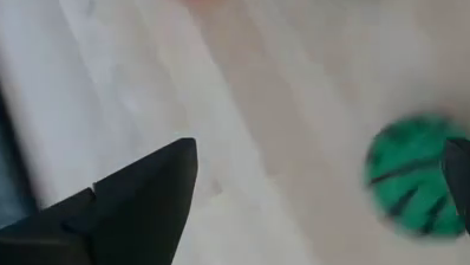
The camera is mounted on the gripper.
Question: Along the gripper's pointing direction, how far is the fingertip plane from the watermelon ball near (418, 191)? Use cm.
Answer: 4.5

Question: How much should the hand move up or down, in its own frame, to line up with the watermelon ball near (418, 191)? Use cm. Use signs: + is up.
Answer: -4.2

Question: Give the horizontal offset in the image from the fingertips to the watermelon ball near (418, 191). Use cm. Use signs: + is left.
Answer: -4.6

